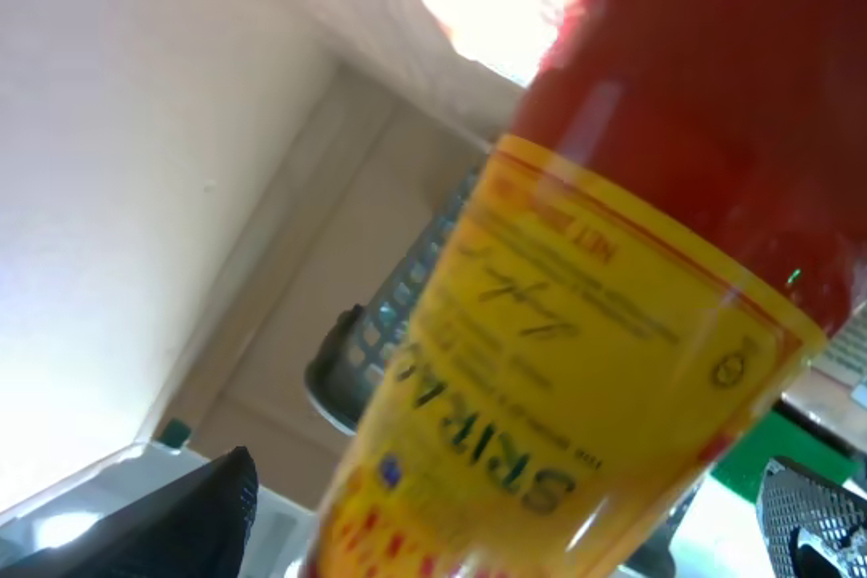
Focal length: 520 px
The straight-line distance between the gripper tips and the bottle at [731, 158] is 3 inches.
